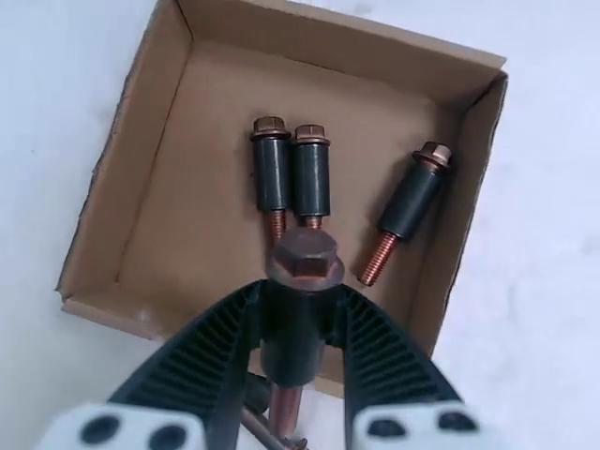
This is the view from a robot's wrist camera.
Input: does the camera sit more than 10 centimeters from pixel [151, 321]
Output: Yep.
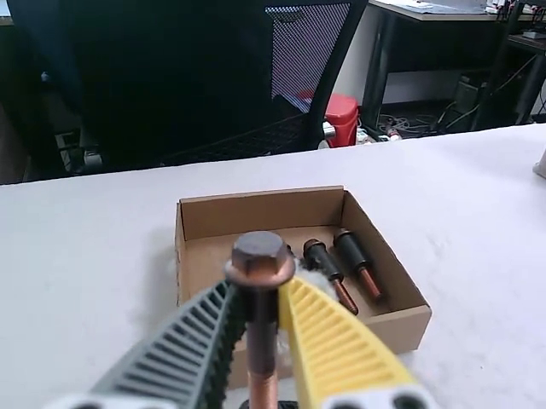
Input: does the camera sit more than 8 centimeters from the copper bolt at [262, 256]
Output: Yep.
